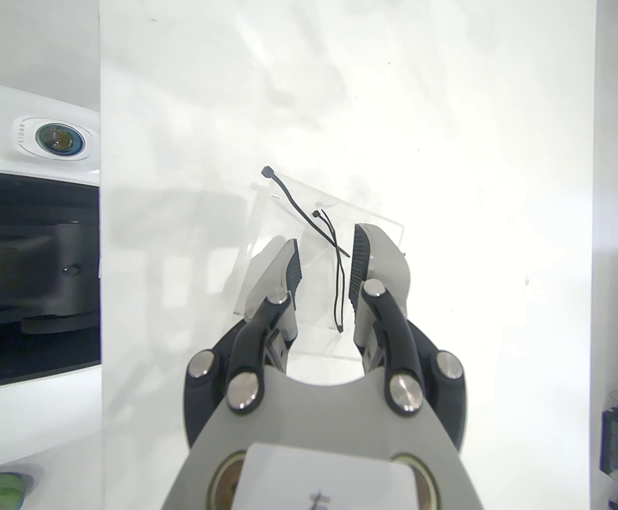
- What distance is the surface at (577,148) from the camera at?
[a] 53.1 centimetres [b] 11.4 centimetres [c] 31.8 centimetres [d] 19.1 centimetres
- c
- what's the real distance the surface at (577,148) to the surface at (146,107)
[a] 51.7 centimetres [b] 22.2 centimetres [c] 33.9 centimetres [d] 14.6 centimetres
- a
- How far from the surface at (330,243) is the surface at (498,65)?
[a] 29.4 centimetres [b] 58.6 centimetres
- a
